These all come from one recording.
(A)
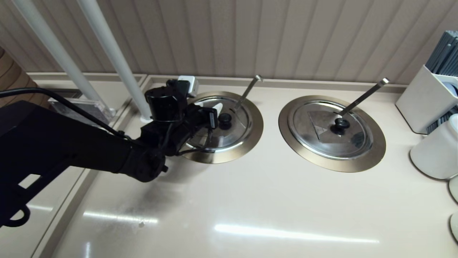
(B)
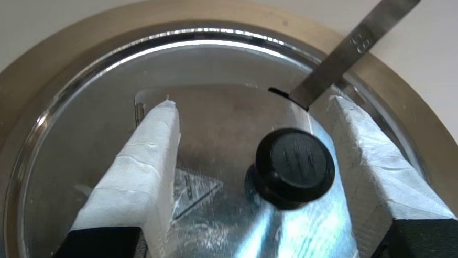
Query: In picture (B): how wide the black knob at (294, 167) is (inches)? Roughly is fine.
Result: 2 inches
